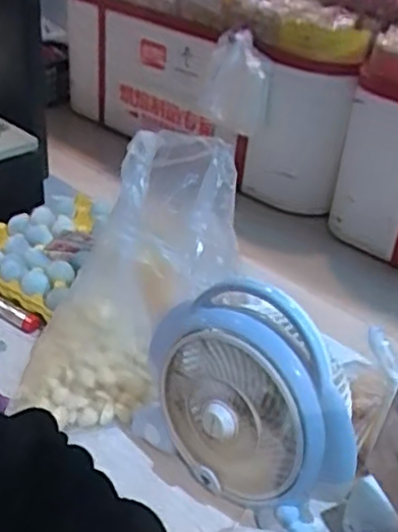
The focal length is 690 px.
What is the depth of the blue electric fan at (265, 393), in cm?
73.1
